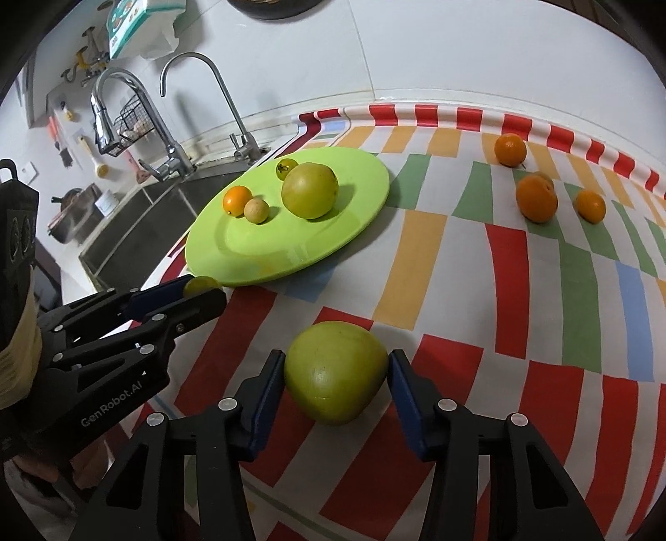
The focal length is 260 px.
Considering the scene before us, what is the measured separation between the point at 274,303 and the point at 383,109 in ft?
1.121

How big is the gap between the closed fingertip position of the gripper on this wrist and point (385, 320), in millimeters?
41

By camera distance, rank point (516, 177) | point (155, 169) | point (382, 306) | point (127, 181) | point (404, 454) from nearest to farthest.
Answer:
1. point (404, 454)
2. point (382, 306)
3. point (516, 177)
4. point (155, 169)
5. point (127, 181)

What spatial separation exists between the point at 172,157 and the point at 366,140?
0.501 m

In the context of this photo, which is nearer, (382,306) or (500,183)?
(382,306)

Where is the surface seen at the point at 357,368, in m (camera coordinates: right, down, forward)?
(0.008, 0.033, 0.098)

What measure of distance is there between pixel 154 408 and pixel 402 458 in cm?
18.6

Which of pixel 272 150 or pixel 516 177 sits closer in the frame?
pixel 516 177

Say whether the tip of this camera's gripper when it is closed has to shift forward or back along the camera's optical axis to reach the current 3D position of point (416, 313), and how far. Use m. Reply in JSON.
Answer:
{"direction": "forward", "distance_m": 0.022}

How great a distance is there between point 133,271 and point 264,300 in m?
0.322

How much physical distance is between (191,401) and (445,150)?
0.367 meters

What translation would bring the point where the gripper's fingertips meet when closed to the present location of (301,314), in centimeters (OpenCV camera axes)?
(-2.5, -1.7, 4.3)

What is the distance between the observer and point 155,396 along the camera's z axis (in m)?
0.158

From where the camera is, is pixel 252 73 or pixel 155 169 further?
pixel 155 169

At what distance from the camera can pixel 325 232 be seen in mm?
200

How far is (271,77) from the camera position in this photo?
357 millimetres

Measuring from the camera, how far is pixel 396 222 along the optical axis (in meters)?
0.205

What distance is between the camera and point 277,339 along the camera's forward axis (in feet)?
0.540

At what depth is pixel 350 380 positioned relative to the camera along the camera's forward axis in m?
0.096

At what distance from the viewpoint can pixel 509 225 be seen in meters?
0.173

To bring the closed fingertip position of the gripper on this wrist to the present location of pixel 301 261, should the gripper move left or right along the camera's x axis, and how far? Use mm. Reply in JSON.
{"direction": "left", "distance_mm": 26}

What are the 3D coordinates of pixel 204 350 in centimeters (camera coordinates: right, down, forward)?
(-10.1, 4.9, 17.4)

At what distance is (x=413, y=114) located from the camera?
0.314 meters

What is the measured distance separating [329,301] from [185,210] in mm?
391

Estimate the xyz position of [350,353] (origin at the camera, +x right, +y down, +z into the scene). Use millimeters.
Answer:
(5, 27, 101)

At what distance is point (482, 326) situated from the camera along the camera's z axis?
0.134 m

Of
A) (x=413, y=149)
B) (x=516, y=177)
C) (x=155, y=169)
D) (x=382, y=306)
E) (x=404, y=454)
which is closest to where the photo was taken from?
(x=404, y=454)
